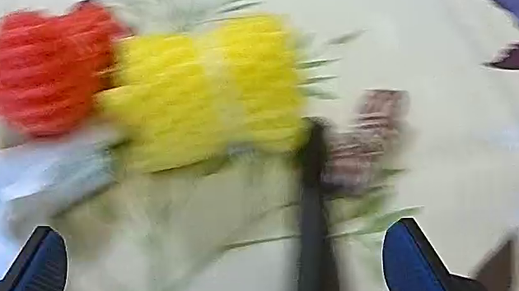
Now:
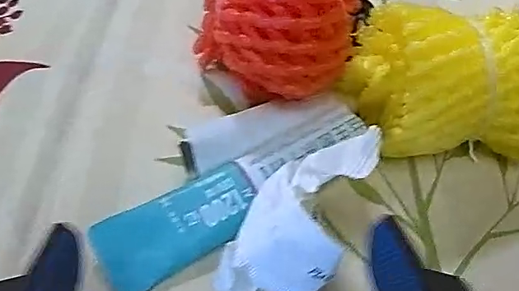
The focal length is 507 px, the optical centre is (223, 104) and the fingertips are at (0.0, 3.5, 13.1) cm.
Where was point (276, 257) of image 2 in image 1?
out of view
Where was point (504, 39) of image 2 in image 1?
[232, 53]
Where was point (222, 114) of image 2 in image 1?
out of view
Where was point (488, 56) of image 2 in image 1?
[212, 71]
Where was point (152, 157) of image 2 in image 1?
out of view
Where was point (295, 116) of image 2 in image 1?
[56, 148]
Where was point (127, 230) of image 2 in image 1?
out of view
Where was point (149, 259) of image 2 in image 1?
out of view
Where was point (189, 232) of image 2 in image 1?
out of view
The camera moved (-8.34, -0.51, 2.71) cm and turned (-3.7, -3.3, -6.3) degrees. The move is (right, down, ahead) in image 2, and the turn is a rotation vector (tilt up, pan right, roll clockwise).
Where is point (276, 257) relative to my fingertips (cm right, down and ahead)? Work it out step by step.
Same point in image 1: out of view, so can't triangulate
Depth ~ 12.2 cm
Right of the camera = (x - centre x) * depth / focal length = (276 - 223) * 12.2 / 507 = 1.3 cm
Down from the camera = (y - centre y) * depth / focal length = (257 - 104) * 12.2 / 507 = 3.7 cm
From the fingertips = (right, down, depth) - fingertips = (1.3, 3.7, 12.2) - (0.0, 3.5, 13.1) = (1.3, 0.2, -0.9) cm
Between the fingers? yes
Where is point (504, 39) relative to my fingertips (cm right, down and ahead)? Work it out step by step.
Same point in image 1: (232, 53)
Lens distortion: too large to triangulate
Depth ~ 15.2 cm
Right of the camera ~ 9.5 cm
Down from the camera ~ -2.2 cm
From the fingertips = (right, down, depth) - fingertips = (9.5, -2.2, 15.2) - (0.0, 3.5, 13.1) = (9.5, -5.7, 2.1) cm
Between the fingers? no
